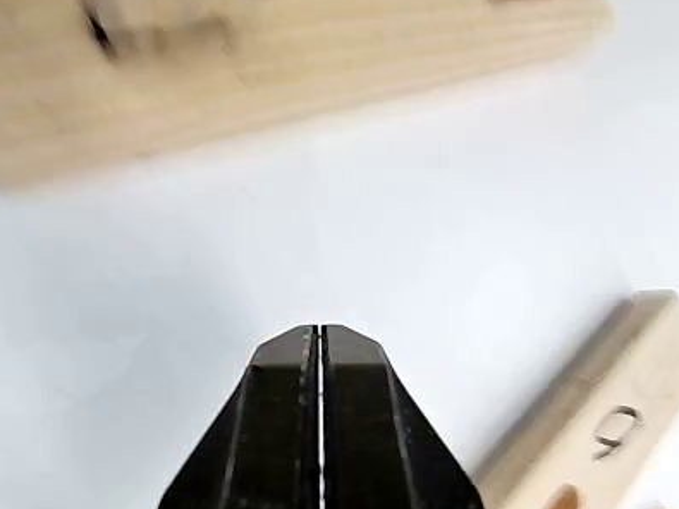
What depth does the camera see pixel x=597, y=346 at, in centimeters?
21.3
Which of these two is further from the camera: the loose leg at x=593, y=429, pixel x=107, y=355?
loose leg at x=593, y=429
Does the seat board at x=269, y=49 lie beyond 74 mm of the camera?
Yes.
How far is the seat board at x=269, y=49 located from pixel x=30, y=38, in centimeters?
6.2
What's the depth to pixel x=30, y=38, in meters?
0.124
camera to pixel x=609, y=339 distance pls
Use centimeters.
21.2
